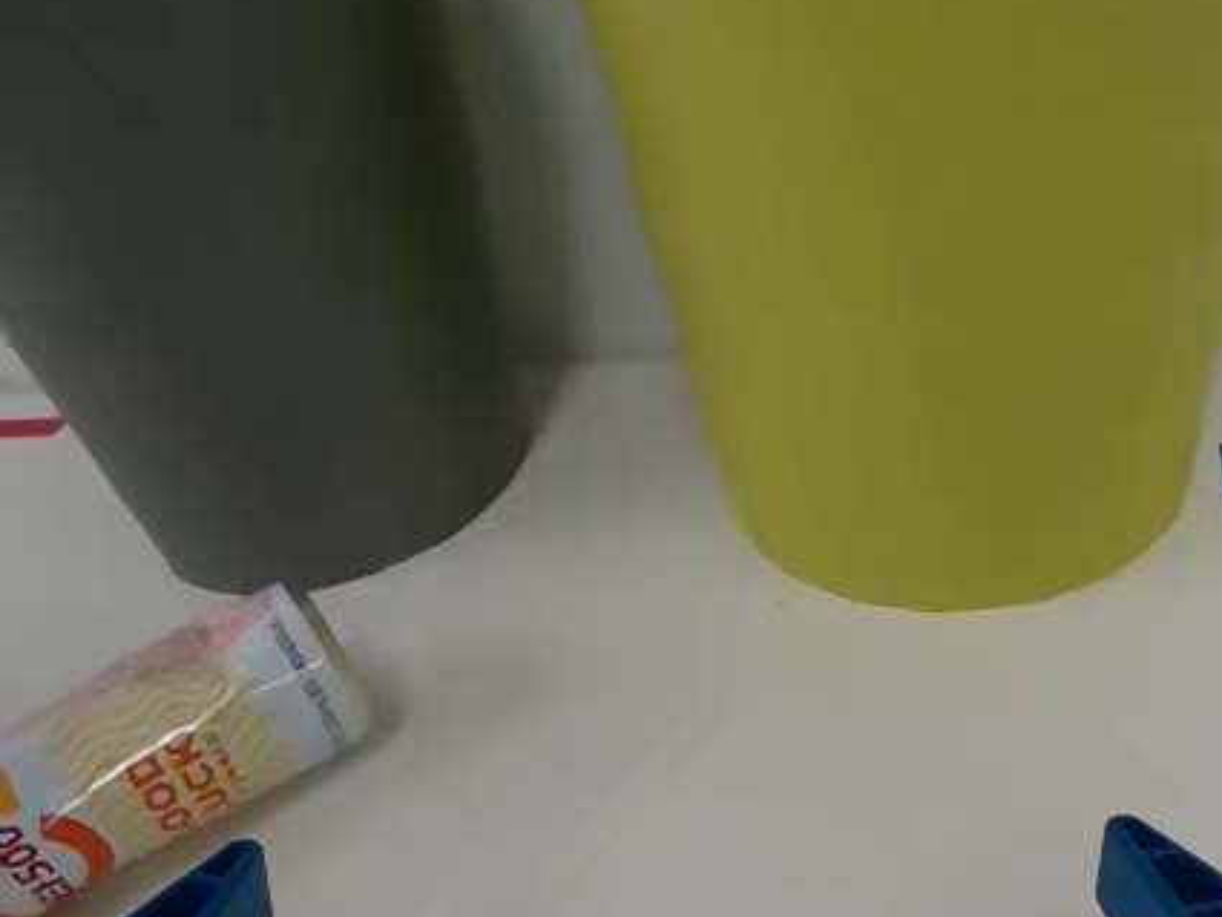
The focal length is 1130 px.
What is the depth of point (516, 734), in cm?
33.3
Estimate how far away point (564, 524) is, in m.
0.42
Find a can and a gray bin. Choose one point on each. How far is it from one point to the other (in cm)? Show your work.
Can: pixel (171, 757), depth: about 29.4 cm
Gray bin: pixel (277, 234), depth: about 33.4 cm
Offset in the image plane: about 14.8 cm
Depth offset = 33.4 - 29.4 = 4.0 cm
Distance = sqrt(offset in the image plane^2 + depth offset^2) = sqrt(14.8^2 + 4.0^2) = 15.3 cm
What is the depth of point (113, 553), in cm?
45.7
